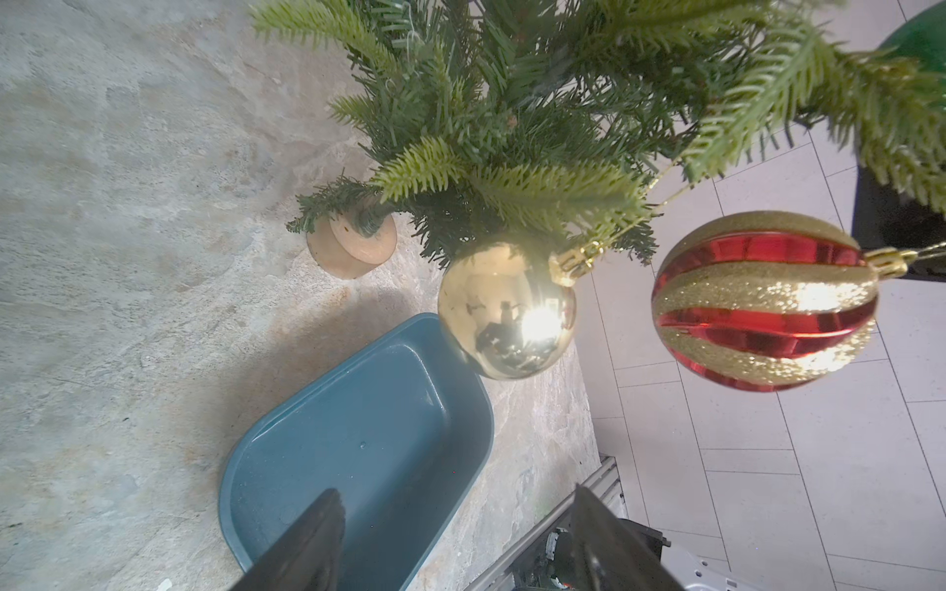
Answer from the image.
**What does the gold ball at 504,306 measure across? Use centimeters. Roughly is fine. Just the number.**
5

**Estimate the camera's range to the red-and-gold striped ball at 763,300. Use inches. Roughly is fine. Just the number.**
6

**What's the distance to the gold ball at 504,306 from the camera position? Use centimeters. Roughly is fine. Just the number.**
12

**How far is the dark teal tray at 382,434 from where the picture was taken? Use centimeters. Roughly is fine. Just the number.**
34

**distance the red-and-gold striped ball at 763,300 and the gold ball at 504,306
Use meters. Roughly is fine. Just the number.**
0.12

